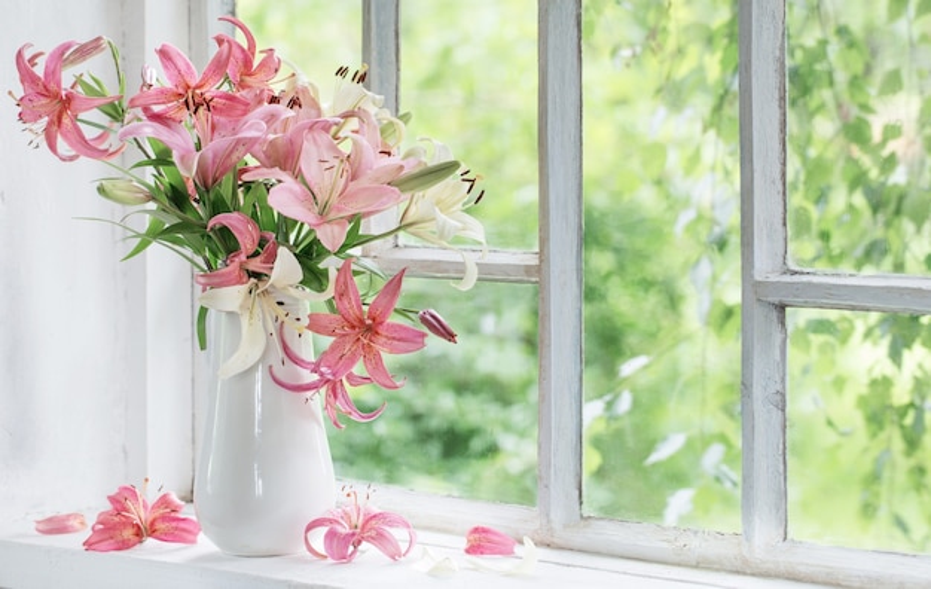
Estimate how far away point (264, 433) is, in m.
2.339
